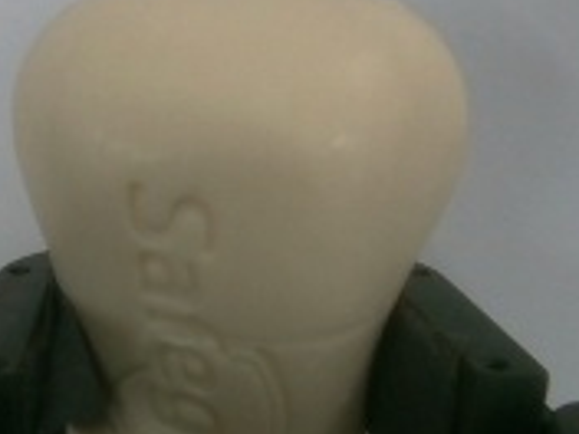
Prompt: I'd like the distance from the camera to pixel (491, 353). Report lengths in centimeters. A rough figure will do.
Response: 8

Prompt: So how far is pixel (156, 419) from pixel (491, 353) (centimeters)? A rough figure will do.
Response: 4

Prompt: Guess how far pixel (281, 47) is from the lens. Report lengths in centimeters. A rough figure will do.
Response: 7

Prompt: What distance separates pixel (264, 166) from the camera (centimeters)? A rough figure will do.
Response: 7

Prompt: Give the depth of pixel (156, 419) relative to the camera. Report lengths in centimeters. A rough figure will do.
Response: 8

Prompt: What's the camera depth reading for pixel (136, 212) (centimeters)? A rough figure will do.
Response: 8

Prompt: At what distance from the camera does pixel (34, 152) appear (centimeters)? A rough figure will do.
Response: 8

